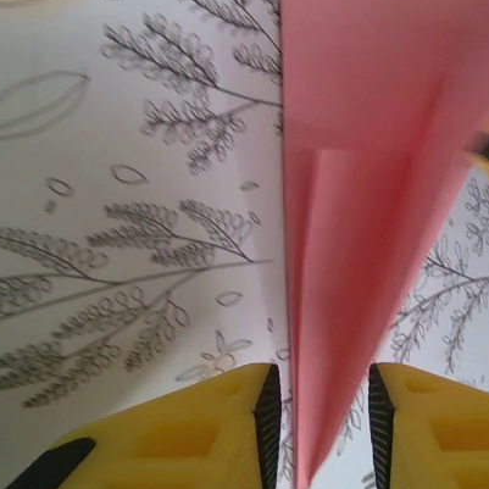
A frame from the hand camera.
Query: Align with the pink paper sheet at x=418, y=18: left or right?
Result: right
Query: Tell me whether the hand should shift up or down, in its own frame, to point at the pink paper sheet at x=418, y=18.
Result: up
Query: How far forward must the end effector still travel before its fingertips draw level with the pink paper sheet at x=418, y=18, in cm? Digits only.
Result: 7.7
